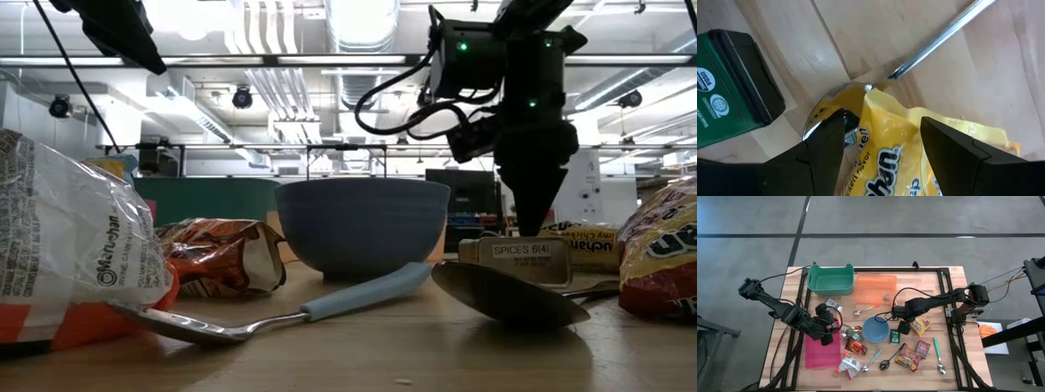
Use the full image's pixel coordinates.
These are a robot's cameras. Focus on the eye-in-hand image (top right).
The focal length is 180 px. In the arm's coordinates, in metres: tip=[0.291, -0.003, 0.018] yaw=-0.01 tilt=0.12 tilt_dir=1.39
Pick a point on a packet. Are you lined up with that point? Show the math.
Packet: pixel (915, 158)
Where the gripper would land: (887, 126)
Error right in the picture ≈ 0.017 m
Error up in the picture ≈ -0.018 m
Picture right, in the arm's axes = (cos(yaw), sin(yaw)) = (cos(-0.01), sin(-0.01)) = (1.000, -0.010)
Picture up, in the arm's axes = (-sin(yaw), cos(yaw)) = (0.010, 1.000)
Move = error right * picture right + error up * picture up = 0.017 * (1.000, -0.010) + (-0.018) * (0.010, 1.000) = (0.017, -0.018) m
Goal = tip + move = (0.291, -0.003) + (0.017, -0.018) = (0.308, -0.021) m
Distance to move = sqrt(0.017^2 + (-0.018)^2) = 0.025 m
Lined up (within 0.02 m)? 0.025 >= 0.02, so no
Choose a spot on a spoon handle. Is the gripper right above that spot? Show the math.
Spoon handle: pixel (942, 37)
Where the gripper would land: (887, 126)
Error right in the picture ≈ 0.042 m
Error up in the picture ≈ 0.054 m
Picture right, in the arm's axes = (cos(yaw), sin(yaw)) = (cos(-0.01), sin(-0.01)) = (1.000, -0.010)
Picture up, in the arm's axes = (-sin(yaw), cos(yaw)) = (0.010, 1.000)
Move = error right * picture right + error up * picture up = 0.042 * (1.000, -0.010) + 0.054 * (0.010, 1.000) = (0.043, 0.054) m
Goal = tip + move = (0.291, -0.003) + (0.043, 0.054) = (0.334, 0.051) m
Distance to move = sqrt(0.043^2 + 0.054^2) = 0.069 m
Lined up (within 0.02 m)? 0.069 >= 0.02, so no
